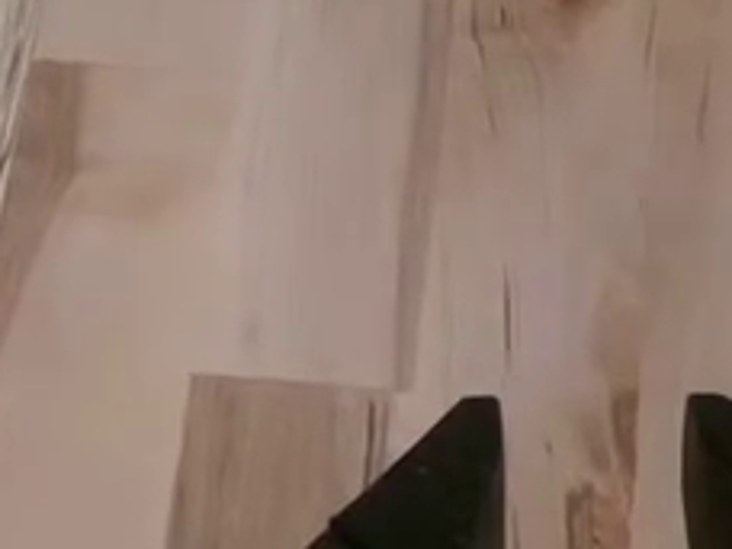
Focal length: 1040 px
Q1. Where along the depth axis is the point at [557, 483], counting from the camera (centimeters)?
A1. 19.9 centimeters.

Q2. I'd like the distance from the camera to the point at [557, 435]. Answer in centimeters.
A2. 20.1 centimeters.

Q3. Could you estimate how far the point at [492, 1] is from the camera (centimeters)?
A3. 22.3 centimeters.

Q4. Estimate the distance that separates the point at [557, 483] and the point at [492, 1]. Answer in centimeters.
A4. 10.2 centimeters.

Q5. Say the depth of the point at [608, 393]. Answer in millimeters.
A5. 201 millimeters.

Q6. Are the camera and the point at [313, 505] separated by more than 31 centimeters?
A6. No.

